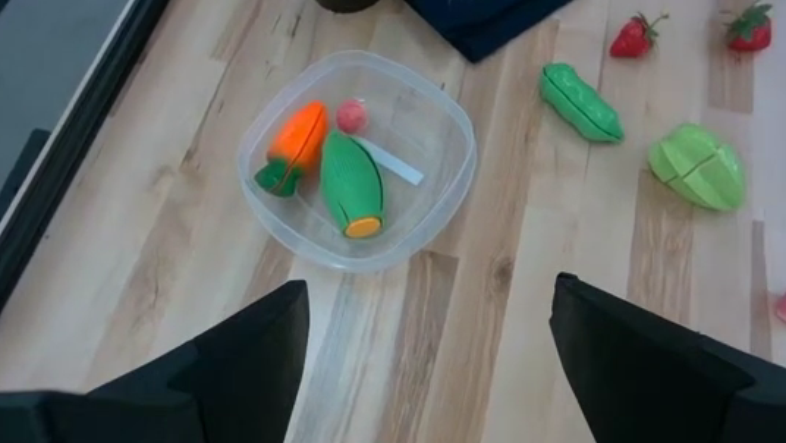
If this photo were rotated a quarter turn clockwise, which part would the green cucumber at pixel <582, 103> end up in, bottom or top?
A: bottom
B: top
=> A
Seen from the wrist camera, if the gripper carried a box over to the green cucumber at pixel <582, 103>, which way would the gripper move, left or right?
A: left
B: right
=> B
